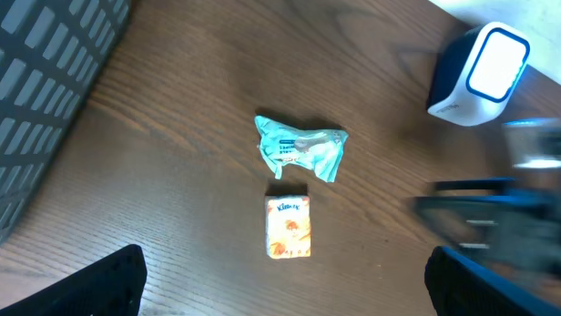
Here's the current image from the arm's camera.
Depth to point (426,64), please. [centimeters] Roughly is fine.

Roughly 45 cm from the viewpoint.

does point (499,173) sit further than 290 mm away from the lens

yes

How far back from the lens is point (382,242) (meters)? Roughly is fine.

Around 0.42 m.

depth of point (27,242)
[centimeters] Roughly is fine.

32 cm.

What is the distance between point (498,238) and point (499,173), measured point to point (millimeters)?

They're about 324 mm apart.

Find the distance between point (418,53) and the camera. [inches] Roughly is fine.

Depth: 18 in.

